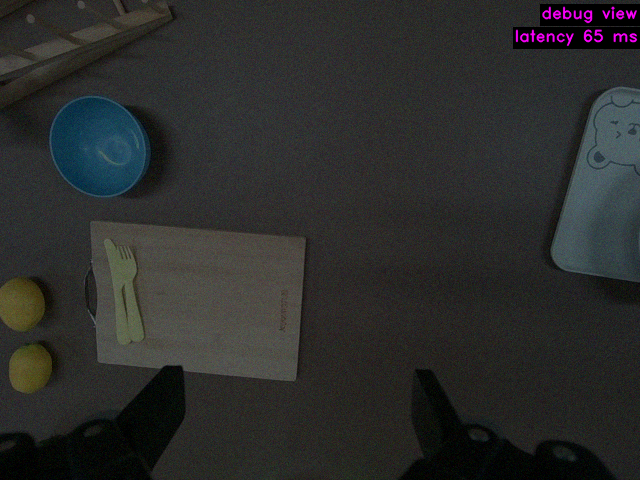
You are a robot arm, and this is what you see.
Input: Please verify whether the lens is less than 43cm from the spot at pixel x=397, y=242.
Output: no
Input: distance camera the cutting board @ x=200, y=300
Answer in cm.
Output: around 60.8cm
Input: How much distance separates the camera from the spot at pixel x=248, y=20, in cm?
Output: around 53.4cm
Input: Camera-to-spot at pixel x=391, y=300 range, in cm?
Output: around 60.9cm
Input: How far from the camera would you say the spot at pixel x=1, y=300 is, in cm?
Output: around 58.1cm
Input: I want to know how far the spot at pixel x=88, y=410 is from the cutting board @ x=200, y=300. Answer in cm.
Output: around 29.8cm
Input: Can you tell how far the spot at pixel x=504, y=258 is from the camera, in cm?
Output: around 59.0cm
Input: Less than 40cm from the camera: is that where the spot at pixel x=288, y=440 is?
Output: no
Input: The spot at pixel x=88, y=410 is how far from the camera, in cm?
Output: around 66.5cm
